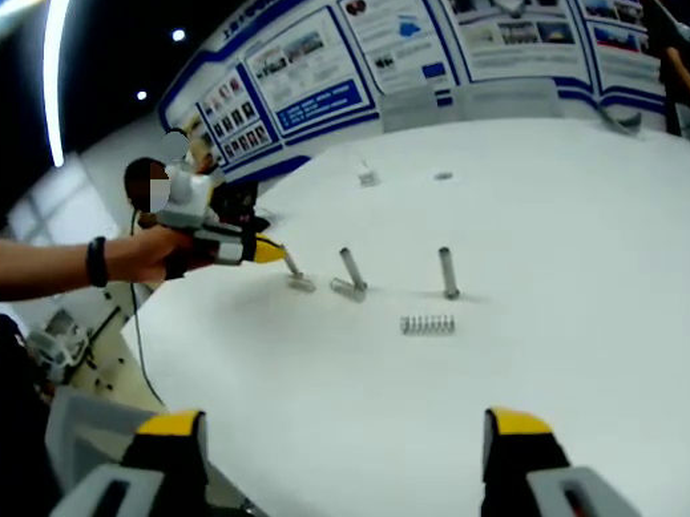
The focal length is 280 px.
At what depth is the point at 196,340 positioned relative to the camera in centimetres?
38.7

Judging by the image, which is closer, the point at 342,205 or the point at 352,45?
the point at 342,205

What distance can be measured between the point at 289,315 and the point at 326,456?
0.197 metres

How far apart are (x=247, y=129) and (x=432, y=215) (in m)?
3.208

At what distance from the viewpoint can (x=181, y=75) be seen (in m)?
2.758

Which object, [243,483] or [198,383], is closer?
[243,483]

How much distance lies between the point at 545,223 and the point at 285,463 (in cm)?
40.7

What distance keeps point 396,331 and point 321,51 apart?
2549 millimetres

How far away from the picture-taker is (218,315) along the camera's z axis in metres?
0.421

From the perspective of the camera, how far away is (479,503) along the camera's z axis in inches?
4.38

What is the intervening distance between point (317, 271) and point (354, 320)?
13.3 cm

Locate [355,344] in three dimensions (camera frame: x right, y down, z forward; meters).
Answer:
(0.011, 0.087, 0.271)

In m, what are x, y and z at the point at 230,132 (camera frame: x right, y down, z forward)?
(-1.442, -1.637, 3.098)

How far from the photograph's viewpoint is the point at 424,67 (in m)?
1.698

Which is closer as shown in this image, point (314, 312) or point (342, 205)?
point (314, 312)

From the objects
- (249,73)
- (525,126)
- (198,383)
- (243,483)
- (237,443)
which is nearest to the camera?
(243,483)

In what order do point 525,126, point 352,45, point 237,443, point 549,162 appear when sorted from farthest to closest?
point 352,45 → point 525,126 → point 549,162 → point 237,443

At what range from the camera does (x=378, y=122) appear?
2236 millimetres

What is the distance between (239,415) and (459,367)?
22.2cm

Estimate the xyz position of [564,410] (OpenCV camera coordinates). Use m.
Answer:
(0.162, 0.106, 0.134)

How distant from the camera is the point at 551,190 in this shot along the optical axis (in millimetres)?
359

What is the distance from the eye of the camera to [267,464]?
0.617ft

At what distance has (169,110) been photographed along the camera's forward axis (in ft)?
10.933
